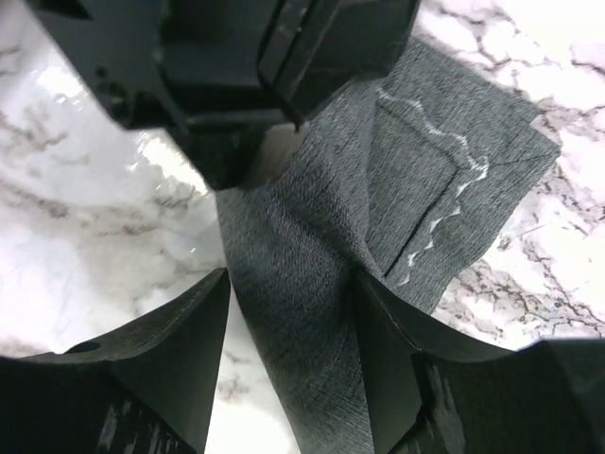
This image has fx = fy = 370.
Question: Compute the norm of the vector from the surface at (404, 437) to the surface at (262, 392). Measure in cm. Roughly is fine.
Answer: Approximately 12 cm.

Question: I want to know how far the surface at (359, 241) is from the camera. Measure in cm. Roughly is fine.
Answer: It's roughly 14 cm from the lens.

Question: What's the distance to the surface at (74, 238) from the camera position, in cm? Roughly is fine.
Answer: It's 15 cm away.

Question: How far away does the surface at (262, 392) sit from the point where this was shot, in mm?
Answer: Maybe 179 mm.

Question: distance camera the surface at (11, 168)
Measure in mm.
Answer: About 145 mm.

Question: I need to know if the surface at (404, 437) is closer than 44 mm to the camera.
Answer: nope

